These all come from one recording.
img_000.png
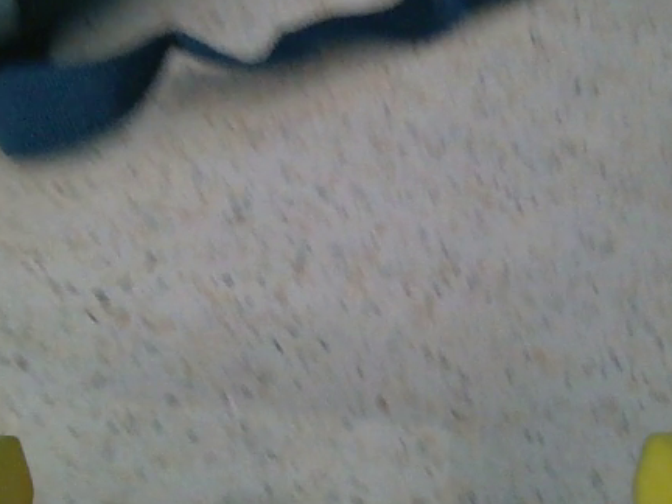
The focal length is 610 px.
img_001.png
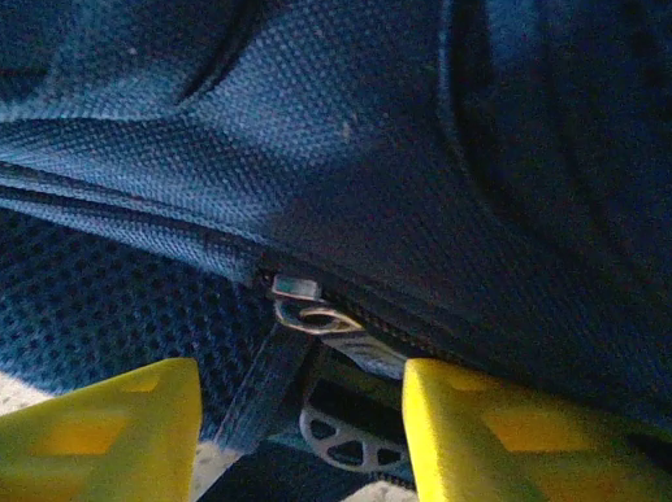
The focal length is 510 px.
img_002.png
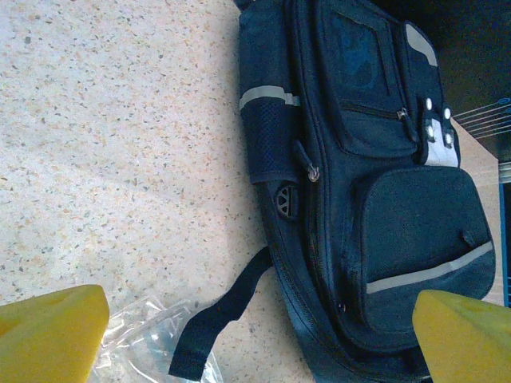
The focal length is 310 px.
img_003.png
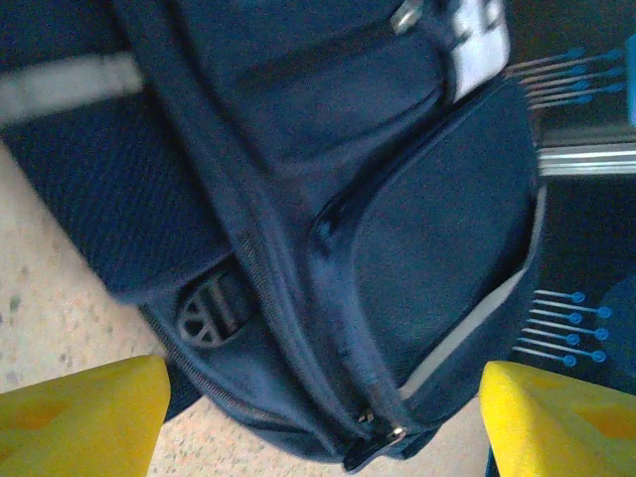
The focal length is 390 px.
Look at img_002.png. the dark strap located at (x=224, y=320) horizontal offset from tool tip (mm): 31 left
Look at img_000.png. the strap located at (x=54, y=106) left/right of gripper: left
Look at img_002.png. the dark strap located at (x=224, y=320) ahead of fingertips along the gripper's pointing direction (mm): 123
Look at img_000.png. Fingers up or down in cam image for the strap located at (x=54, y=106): up
